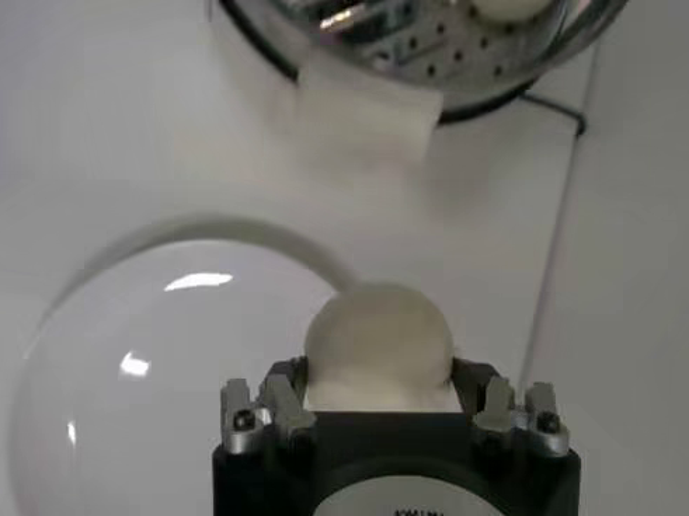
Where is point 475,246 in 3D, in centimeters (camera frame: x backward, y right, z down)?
(-48.2, 13.7, -1.2)

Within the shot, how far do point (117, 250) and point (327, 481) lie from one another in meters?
0.350

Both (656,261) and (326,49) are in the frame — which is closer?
(326,49)

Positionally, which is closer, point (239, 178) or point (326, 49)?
point (326, 49)

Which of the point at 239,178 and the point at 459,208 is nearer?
the point at 239,178

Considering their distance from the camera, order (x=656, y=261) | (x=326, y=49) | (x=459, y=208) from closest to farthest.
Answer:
1. (x=326, y=49)
2. (x=656, y=261)
3. (x=459, y=208)

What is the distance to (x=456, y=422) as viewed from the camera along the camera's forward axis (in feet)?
0.500

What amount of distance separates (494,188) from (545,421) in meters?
0.374

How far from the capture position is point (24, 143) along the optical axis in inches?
15.98

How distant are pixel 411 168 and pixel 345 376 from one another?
0.970 ft

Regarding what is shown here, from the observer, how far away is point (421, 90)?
25.7cm

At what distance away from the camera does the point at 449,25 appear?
0.333m

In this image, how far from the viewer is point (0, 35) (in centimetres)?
40.8

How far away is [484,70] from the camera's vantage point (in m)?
0.337

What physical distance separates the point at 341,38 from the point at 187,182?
19.8cm

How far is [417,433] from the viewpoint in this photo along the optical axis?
15.0 centimetres

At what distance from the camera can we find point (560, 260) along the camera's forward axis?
0.497 m

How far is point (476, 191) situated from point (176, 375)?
34.4cm

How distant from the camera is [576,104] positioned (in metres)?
0.516

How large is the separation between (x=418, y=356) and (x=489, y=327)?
0.283m

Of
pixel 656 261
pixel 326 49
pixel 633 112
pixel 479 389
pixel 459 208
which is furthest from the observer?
pixel 633 112

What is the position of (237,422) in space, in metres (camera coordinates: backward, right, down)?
(-0.153, -0.035, 0.054)

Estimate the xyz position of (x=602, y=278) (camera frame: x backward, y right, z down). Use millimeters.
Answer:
(-443, 252, 20)
